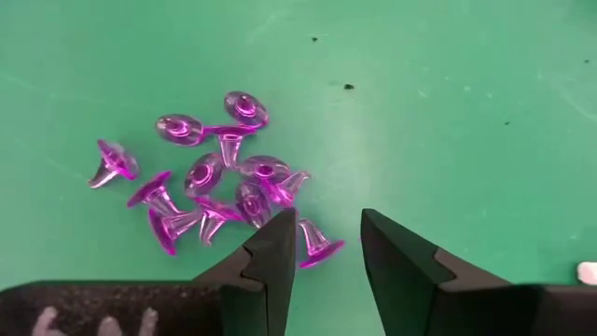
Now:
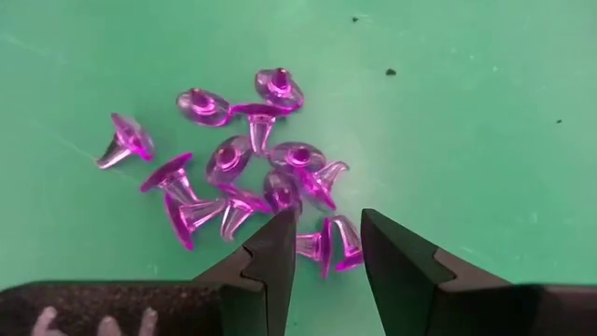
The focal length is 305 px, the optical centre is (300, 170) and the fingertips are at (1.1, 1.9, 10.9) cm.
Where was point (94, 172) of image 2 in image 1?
[86, 191]
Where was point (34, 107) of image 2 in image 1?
[31, 137]
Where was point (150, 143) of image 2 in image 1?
[134, 163]
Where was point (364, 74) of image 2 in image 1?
[323, 89]
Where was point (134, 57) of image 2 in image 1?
[116, 86]
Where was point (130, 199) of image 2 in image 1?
[118, 214]
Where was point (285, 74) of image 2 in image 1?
[249, 98]
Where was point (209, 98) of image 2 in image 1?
[183, 122]
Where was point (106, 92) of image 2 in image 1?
[92, 120]
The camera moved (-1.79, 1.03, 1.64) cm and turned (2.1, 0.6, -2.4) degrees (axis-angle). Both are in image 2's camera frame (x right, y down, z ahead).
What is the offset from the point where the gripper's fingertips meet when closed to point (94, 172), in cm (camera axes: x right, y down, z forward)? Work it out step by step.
In image 1: (86, 191)
Lens distortion: small
With the camera's turn undone = (86, 191) rotated by (-2.1, -0.6, 2.4) degrees = (80, 193)
Shift in y = 193 - 172 = 21 px
Pixels from centre = 193 - 170 = 23 px
Depth = (focal length * move down - pixels from centre * move ahead) / shift = (305 * 1.03 - 23 * 1.64) / 21 = (314.15 - 37.72) / 21 = 276.43 / 21 = 13.2 cm
Right of the camera = (x - centre x) * depth / focal length = (94 - 300) * 13.2 / 305 = -8.9 cm
Down from the camera = (y - centre y) * depth / focal length = (172 - 170) * 13.2 / 305 = 0.1 cm
From the fingertips = (right, down, depth) - fingertips = (-8.9, 0.1, 13.2) - (1.1, 1.9, 10.9) = (-10.0, -1.8, 2.3) cm
Between the fingers? no
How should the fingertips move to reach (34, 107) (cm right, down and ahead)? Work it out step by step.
In image 1: (31, 137)
Lens distortion: small
With the camera's turn undone = (31, 137) rotated by (-2.1, -0.6, 2.4) degrees = (28, 137)
Shift in y = 137 - 107 = 30 px
Pixels from centre = 137 - 170 = -33 px
Depth = (focal length * move down - pixels from centre * move ahead) / shift = (305 * 1.03 - (-33) * 1.64) / 30 = (314.15 - (-54.12)) / 30 = 368.27 / 30 = 12.3 cm
Right of the camera ~ -10.9 cm
Down from the camera ~ -2.6 cm
From the fingertips = (right, down, depth) - fingertips = (-10.9, -2.6, 12.3) - (1.1, 1.9, 10.9) = (-12.0, -4.5, 1.4) cm
Between the fingers? no
